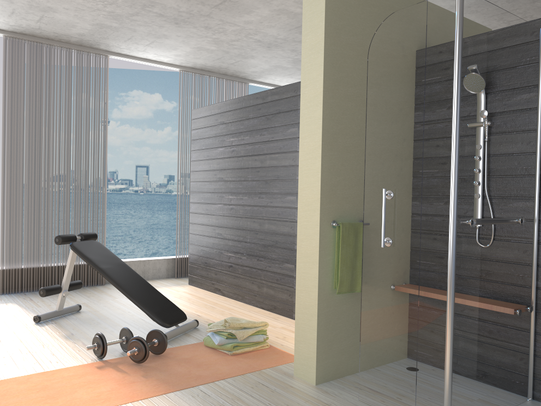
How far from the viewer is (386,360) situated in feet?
8.12

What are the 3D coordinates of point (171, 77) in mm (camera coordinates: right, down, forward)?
(-7040, -8941, 34418)

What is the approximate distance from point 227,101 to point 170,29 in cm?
93

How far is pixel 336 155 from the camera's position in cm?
291

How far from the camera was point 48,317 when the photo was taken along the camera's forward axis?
4135 millimetres

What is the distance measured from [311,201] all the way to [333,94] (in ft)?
2.13

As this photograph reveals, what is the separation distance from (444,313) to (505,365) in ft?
2.01

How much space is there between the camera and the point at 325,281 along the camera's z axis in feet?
9.46

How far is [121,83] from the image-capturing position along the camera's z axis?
3398cm

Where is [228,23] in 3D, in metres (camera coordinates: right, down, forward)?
(-0.41, -1.73, 4.68)

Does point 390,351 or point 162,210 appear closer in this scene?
point 390,351

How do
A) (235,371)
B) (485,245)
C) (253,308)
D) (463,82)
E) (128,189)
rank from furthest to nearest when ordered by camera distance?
(128,189), (253,308), (235,371), (485,245), (463,82)

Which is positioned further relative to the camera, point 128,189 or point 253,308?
point 128,189

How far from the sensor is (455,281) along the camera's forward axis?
220 cm

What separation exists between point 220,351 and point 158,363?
463mm

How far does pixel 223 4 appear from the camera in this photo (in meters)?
4.20

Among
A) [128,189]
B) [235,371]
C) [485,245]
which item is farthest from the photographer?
[128,189]

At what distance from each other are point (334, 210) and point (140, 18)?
9.66 ft

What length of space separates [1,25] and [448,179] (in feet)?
15.5

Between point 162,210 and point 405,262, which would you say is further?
point 162,210

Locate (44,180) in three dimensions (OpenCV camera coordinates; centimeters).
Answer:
(-250, -25, 534)

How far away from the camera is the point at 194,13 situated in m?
4.44

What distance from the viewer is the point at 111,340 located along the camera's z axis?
3.62 meters
